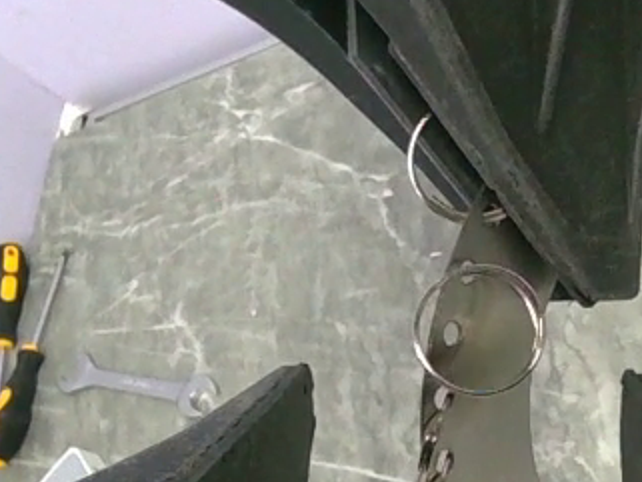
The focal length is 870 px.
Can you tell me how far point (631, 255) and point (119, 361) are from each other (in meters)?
0.62

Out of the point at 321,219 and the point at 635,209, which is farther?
the point at 321,219

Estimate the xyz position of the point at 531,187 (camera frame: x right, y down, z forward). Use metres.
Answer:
(0.036, -0.009, 0.145)

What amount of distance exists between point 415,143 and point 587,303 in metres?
0.04

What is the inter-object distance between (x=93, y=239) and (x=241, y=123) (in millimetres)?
171

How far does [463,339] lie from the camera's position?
0.491 ft

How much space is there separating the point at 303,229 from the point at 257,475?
1.867 ft

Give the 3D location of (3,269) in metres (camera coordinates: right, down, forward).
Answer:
(-0.274, 0.027, 0.834)

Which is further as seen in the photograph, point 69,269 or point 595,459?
point 69,269

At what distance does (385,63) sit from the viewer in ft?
0.51

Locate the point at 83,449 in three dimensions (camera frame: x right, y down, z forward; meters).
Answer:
(-0.178, 0.161, 0.706)

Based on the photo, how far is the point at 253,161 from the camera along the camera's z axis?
754 millimetres

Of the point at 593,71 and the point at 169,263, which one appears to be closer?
the point at 593,71

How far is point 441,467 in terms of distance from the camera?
15.2cm

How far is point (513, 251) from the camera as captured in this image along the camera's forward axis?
0.511 feet

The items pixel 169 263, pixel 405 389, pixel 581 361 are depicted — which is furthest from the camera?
pixel 169 263

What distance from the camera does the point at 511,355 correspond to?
0.15 m

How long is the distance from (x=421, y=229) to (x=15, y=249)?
407 millimetres

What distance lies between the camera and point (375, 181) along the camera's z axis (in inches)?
26.08

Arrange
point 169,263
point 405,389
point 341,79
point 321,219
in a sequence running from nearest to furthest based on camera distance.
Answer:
1. point 341,79
2. point 405,389
3. point 321,219
4. point 169,263

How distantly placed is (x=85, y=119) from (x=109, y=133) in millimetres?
78

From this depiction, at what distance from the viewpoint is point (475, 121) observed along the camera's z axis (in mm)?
140

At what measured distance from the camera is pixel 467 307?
0.15 metres
